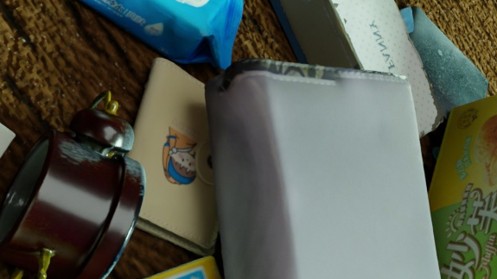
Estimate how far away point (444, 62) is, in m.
0.76
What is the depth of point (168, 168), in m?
0.52
